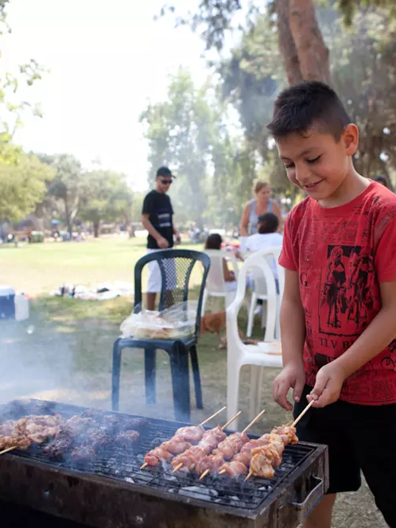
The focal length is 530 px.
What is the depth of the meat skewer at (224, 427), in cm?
205.3
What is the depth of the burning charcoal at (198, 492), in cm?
178.7
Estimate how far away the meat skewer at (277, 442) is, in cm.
190.0
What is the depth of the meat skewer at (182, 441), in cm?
212.7
